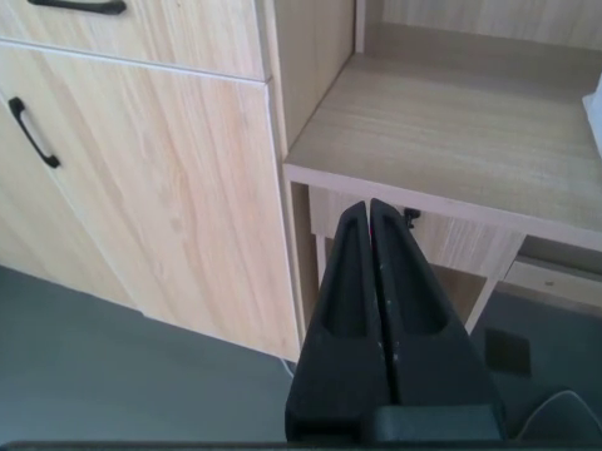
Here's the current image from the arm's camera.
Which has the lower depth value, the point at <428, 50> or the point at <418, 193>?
point at <418, 193>
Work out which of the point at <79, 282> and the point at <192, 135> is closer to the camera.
point at <192, 135>
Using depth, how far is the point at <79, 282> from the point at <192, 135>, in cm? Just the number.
67.8
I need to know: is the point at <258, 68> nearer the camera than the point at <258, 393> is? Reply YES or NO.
YES
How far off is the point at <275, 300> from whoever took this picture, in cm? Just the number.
78.7
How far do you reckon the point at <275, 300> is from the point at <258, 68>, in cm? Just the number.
45.8
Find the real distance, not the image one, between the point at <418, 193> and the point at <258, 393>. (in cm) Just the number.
68.1
